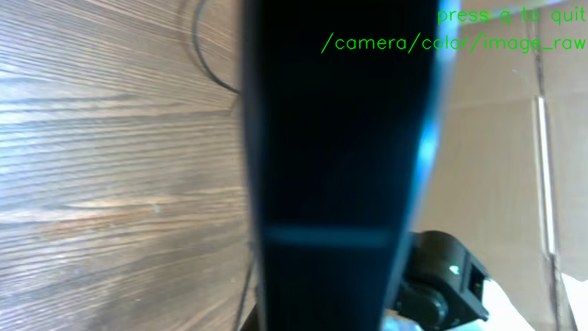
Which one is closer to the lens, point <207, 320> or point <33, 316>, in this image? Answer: point <33, 316>
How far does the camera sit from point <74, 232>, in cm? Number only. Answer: 34.2
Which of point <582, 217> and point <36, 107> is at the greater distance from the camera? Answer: point <582, 217>
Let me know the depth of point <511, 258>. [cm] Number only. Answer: 86.4
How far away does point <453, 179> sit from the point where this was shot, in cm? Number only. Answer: 93.3
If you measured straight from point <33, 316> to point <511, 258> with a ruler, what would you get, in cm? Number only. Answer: 96.9
